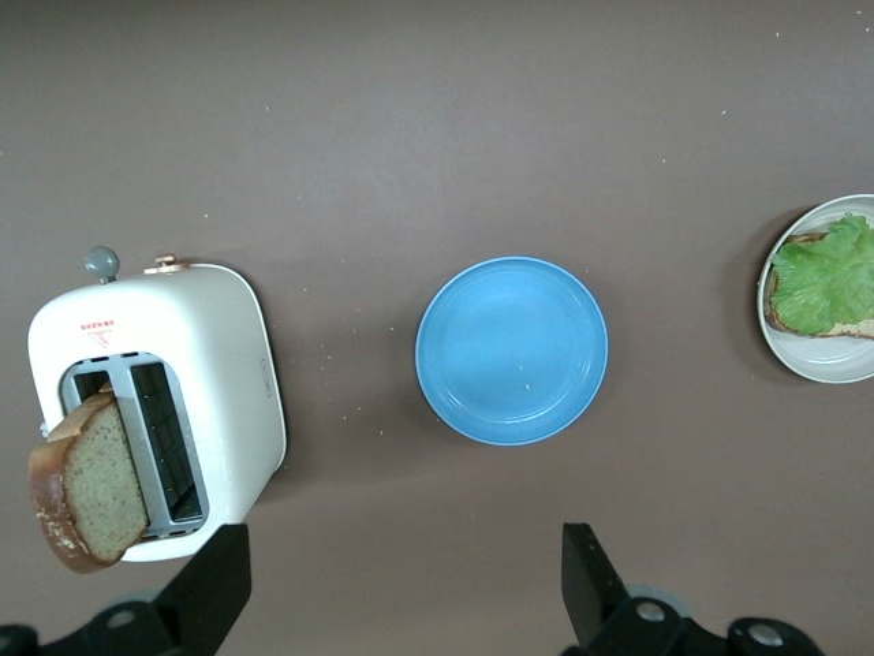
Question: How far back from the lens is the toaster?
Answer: Approximately 0.38m.

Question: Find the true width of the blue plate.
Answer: roughly 0.20m

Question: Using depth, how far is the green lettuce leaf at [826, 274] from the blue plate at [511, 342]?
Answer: roughly 0.32m

